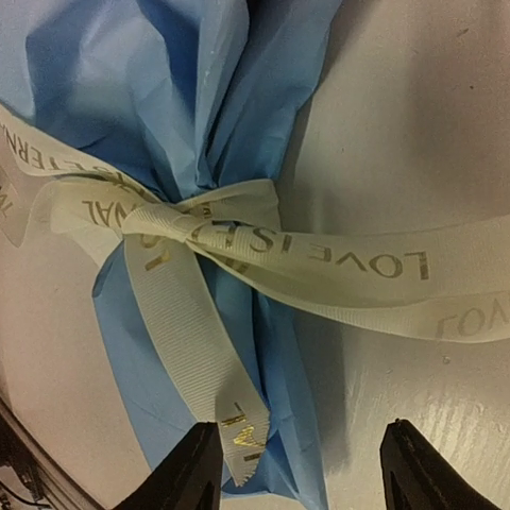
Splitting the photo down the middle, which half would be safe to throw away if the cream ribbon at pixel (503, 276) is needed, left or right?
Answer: Left.
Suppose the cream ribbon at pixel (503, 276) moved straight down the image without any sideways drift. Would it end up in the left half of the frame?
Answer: No.
